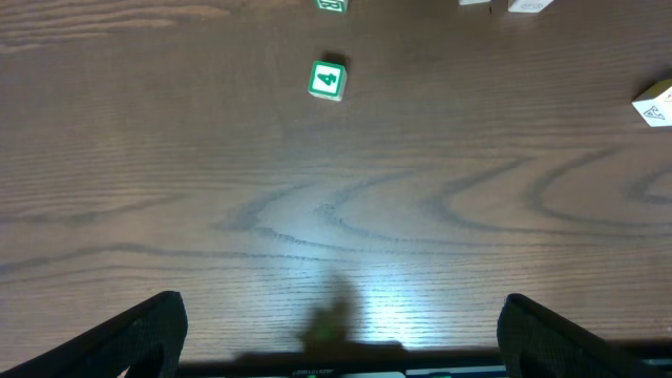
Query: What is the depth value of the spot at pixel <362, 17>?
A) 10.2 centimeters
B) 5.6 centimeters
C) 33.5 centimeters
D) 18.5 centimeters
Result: C) 33.5 centimeters
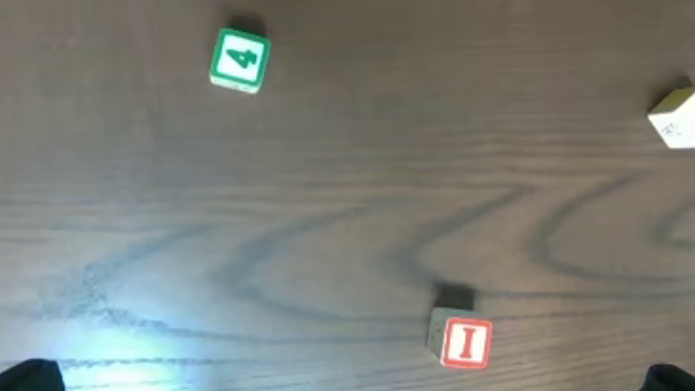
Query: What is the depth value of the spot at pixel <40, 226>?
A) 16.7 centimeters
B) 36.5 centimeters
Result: B) 36.5 centimeters
